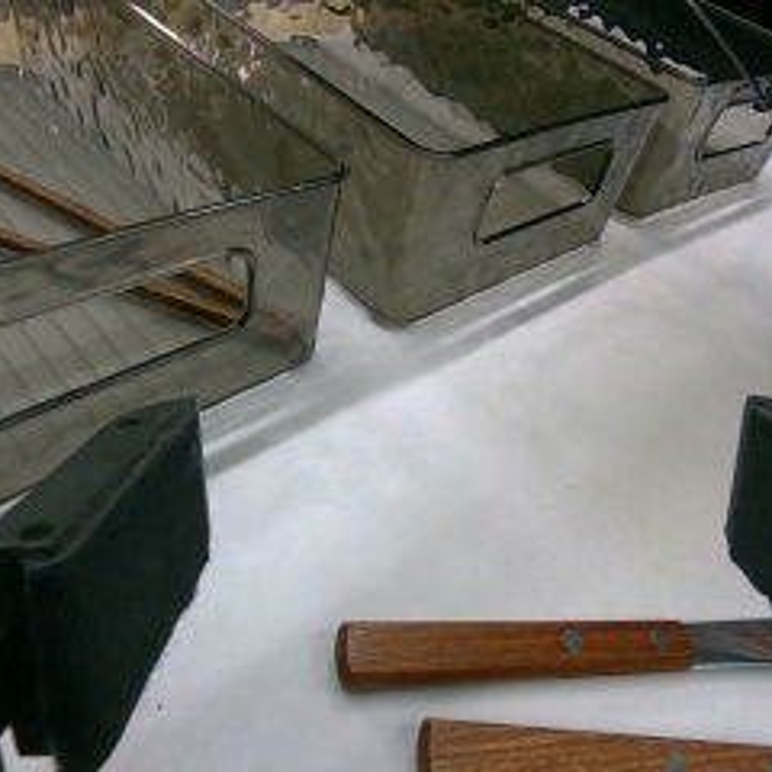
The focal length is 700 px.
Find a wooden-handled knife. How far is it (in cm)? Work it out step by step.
Position in the image: (394, 654)
Edge pixels: (578, 623), (579, 675)
Apparent span = sqrt((579 - 578)**2 + (675 - 623)**2) = 52 px
True span ~ 1.3 cm
Depth = focal length * true span / apparent span = 700 * 1.3 / 52 = 17.5 cm
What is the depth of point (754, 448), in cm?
9.4
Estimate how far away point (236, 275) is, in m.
0.269
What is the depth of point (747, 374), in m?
0.304
